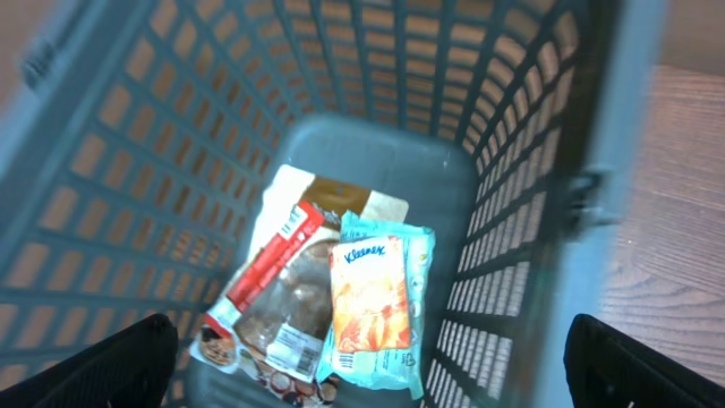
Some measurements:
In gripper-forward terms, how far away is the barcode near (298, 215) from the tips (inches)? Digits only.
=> 10.8
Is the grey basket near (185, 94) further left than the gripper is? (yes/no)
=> yes
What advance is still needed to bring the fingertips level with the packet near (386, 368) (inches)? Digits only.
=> 4.3
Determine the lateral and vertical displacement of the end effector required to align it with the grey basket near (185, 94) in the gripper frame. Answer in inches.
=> 5.5 left and 0.9 up
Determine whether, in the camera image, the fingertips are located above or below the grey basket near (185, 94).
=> below
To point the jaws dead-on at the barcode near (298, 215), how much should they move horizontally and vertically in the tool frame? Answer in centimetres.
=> 6.9 left and 11.0 down
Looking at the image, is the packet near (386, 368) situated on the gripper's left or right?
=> right
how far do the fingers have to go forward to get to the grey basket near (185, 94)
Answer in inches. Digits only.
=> 8.9
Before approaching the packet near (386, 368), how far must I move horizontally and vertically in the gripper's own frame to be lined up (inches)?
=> 0.7 right and 5.6 down
